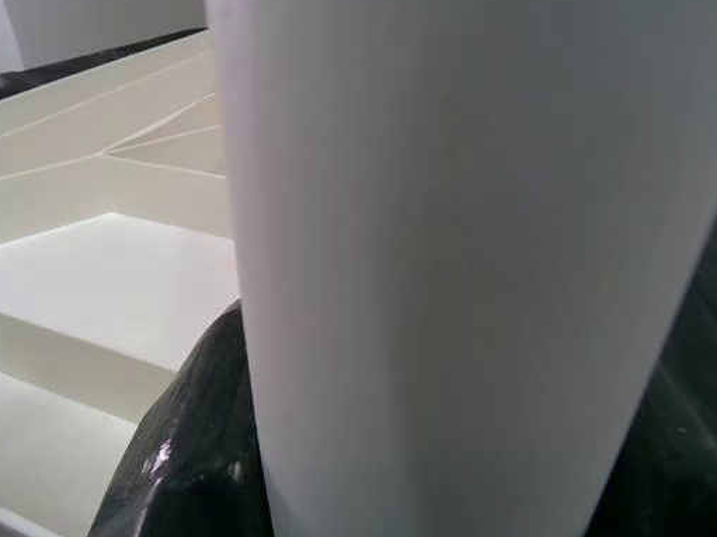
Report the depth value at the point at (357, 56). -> approx. 5 centimetres
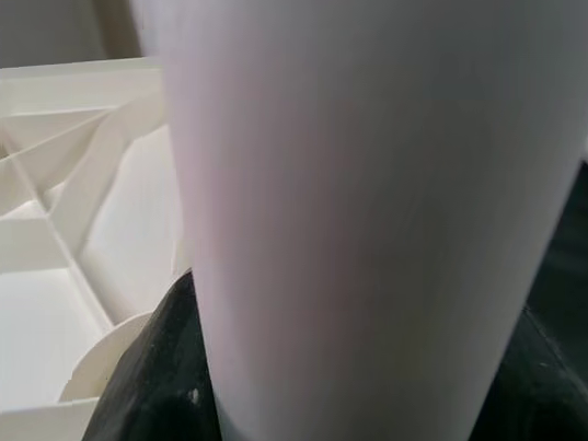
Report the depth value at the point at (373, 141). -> approx. 4 centimetres
